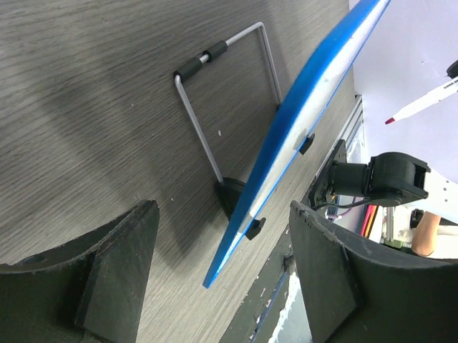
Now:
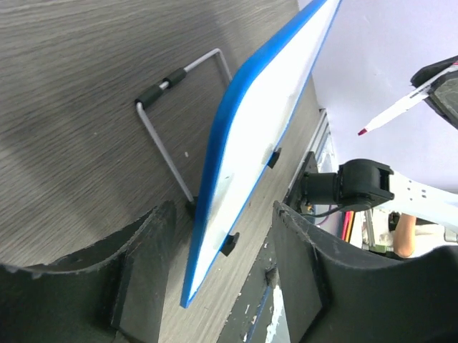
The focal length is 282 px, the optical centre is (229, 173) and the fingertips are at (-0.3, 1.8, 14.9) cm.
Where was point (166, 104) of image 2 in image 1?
[204, 79]
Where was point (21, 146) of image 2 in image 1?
[60, 112]
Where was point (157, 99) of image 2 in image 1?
[195, 73]
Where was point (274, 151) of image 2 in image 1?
[307, 137]
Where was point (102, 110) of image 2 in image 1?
[141, 80]
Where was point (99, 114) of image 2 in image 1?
[137, 85]
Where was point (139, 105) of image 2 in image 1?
[178, 78]
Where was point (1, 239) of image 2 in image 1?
[38, 205]
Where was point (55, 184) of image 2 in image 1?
[91, 154]
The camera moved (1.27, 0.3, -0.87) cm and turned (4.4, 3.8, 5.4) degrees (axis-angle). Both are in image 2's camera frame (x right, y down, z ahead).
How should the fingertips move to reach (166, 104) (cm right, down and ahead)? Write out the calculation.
Same point in image 1: (204, 79)
Lens distortion: small
With the camera's turn undone = (204, 79) rotated by (-4.4, -3.8, -5.4) degrees = (178, 105)
Shift in x = 178 − 166 = 12 px
Pixels from centre = 178 − 229 = -51 px
Depth = (focal length × move right − pixels from centre × move ahead) / shift = (282 × 1.27 − (-51) × (-0.87)) / 12 = (358.14 − 44.37) / 12 = 313.77 / 12 = 26.1 cm
Right of the camera = (x − centre x) × depth / focal length = (166 − 229) × 26.1 / 282 = -5.8 cm
Down from the camera = (y − centre y) × depth / focal length = (104 − 173) × 26.1 / 282 = -6.4 cm
Offset = (right, down, depth) − fingertips = (-5.8, -6.4, 26.1) − (-0.3, 1.8, 14.9) = (-5.5, -8.2, 11.2) cm
Would the fingertips close on that exact spot? no
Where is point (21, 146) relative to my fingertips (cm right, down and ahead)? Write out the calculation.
Same point in image 1: (60, 112)
Lens distortion: small, but the parallax is too slight for a reliable depth
Estimated depth ≈ 15.7 cm
Right of the camera ≈ -11.8 cm
Down from the camera ≈ -1.5 cm
Offset = (right, down, depth) − fingertips = (-11.8, -1.5, 15.7) − (-0.3, 1.8, 14.9) = (-11.5, -3.3, 0.8) cm
Would the fingertips close on that exact spot? no
